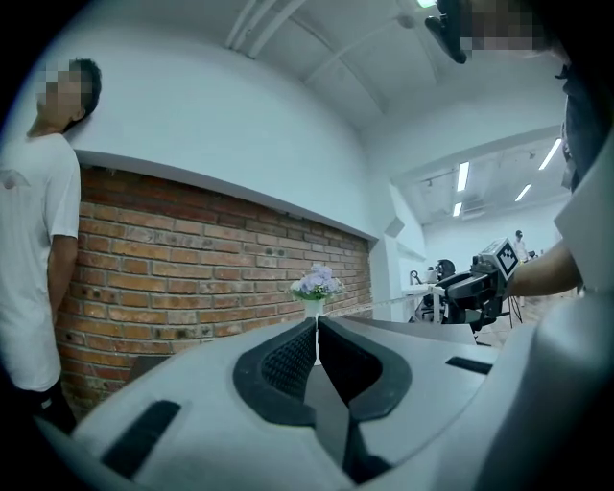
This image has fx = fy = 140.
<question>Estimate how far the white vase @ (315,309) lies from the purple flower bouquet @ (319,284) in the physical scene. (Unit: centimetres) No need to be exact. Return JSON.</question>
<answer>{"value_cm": 13}</answer>
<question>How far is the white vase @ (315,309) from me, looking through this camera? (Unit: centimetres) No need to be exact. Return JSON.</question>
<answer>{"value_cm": 47}</answer>
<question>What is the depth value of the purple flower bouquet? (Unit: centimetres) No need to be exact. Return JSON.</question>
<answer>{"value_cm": 40}</answer>
